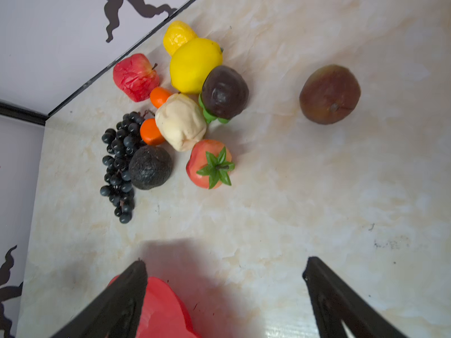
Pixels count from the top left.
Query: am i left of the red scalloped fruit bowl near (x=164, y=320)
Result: No.
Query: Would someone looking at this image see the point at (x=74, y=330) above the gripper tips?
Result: No.
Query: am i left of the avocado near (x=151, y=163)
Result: No.
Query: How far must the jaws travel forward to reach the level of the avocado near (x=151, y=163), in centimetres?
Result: 17.7 centimetres.
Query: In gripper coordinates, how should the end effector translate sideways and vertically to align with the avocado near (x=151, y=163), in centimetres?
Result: 10.8 centimetres left / 3.4 centimetres down.
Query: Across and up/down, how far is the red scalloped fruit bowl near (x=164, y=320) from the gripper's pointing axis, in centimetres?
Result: 9.0 centimetres left / 22.2 centimetres down.
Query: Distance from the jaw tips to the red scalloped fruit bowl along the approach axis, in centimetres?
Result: 8.5 centimetres.
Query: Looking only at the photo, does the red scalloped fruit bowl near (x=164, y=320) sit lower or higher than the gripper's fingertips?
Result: Lower.
